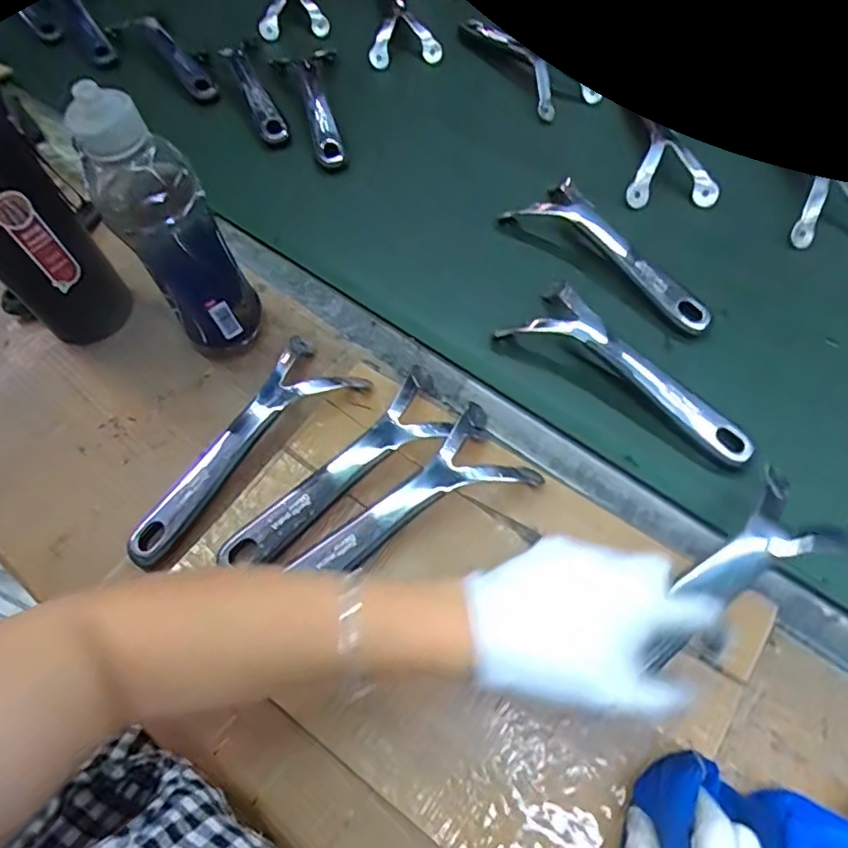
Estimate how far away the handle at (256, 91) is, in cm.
70.6
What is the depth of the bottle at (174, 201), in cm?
44.2
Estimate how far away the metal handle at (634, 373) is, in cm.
48.1
